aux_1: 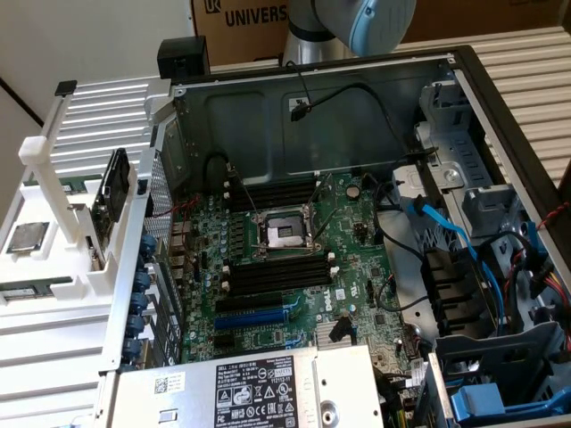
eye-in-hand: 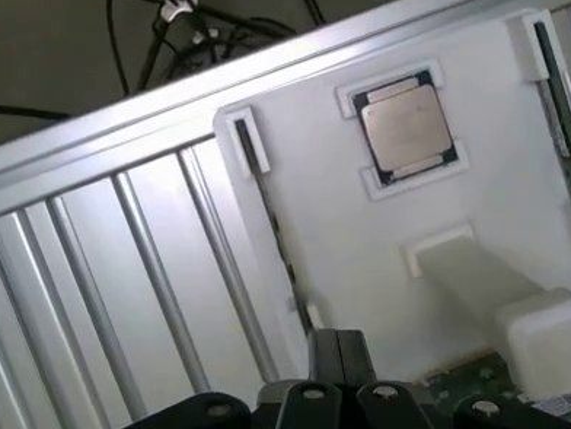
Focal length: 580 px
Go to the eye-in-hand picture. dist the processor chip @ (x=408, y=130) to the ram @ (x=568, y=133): 3.4 in
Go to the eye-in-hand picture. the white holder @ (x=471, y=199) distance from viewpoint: 12.7 in
